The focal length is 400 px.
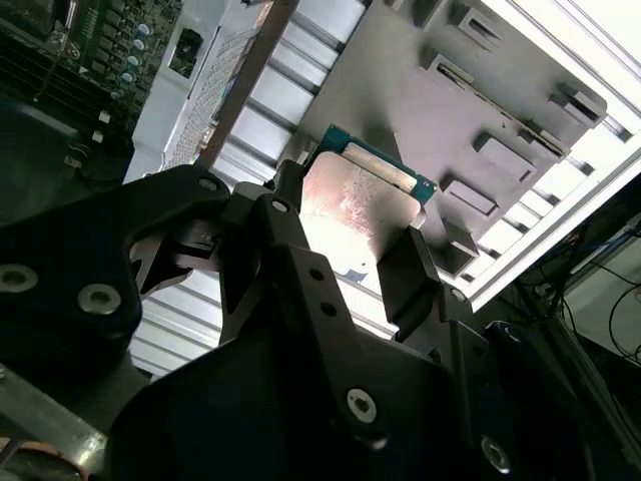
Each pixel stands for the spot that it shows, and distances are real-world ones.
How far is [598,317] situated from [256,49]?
5.169 ft

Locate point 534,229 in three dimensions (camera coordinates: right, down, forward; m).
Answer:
(0.224, -0.008, 0.411)

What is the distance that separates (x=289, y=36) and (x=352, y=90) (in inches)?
2.61

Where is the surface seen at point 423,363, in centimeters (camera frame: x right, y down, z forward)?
(2.4, 2.9, 9.0)

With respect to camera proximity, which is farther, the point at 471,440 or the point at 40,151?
the point at 40,151

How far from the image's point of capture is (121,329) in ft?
0.209

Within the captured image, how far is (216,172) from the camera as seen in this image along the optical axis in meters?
0.390

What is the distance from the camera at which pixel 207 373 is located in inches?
2.64

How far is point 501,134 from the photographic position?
1.150 ft

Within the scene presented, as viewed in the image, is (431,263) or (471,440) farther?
(431,263)

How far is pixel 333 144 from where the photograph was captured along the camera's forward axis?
0.456 ft

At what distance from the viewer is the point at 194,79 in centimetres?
17.8

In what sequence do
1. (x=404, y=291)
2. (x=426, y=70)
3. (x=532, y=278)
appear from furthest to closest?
(x=532, y=278), (x=426, y=70), (x=404, y=291)

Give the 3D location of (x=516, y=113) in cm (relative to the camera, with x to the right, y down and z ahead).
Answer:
(17.0, -10.7, 34.0)

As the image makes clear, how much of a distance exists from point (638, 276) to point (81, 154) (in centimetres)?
158.8

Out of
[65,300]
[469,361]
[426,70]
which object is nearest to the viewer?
[65,300]

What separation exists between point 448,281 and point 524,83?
0.713 ft

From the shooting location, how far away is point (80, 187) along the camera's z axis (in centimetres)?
30.2

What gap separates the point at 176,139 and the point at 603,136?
1.194ft

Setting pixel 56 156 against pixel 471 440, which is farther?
pixel 56 156

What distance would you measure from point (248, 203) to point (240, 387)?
0.062m

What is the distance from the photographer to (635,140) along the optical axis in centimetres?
35.5

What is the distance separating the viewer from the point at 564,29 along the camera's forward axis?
0.306 meters
